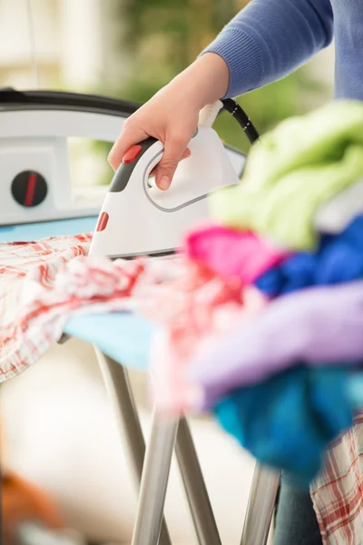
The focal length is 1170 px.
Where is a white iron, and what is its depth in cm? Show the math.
Pixel: (159, 208)
Endpoints: (92, 253), (222, 106)
Apparent size = √((222 - 92)² + (253 - 106)²) = 196 px
True size ≈ 24.0 cm
Depth = focal length × true size / apparent size = 1170 × 24.0 / 196 = 143.3 cm
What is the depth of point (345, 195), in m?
0.953
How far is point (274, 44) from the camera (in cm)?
157.6
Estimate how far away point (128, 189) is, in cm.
139.9
